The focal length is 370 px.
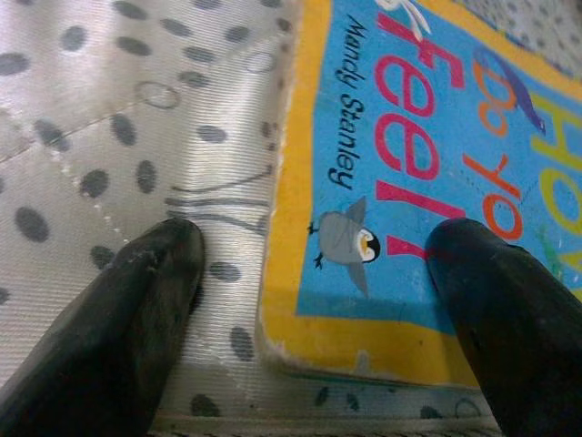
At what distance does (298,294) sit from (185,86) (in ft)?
0.231

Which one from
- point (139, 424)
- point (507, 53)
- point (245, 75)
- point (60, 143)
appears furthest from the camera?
point (507, 53)

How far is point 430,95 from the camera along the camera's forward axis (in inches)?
5.21

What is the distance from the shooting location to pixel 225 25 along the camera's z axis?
0.119 meters

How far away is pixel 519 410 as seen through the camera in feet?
0.214

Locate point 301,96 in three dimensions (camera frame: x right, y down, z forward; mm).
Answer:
(3, -36, 108)

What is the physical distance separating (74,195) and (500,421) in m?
0.105

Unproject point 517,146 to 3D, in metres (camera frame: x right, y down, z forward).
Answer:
(0.090, -0.029, 0.147)

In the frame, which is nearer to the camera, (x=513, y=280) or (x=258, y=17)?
(x=513, y=280)

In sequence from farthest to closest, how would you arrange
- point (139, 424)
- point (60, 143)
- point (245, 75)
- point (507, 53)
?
point (507, 53) → point (245, 75) → point (60, 143) → point (139, 424)

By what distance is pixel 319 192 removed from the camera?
10.0 centimetres

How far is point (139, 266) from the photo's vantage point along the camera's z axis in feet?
0.228

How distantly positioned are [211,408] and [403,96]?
0.109 m

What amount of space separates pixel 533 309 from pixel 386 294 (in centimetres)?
3.9

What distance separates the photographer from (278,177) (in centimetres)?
9.9

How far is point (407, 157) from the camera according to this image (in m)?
0.117

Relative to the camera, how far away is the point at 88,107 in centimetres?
9.6

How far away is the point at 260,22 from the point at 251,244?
0.241 feet

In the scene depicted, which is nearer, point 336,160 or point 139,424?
point 139,424

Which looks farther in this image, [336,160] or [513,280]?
[336,160]

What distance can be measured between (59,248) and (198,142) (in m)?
0.045

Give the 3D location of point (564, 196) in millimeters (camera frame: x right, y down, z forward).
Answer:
(109, -9, 148)

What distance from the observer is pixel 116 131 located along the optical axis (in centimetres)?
9.8
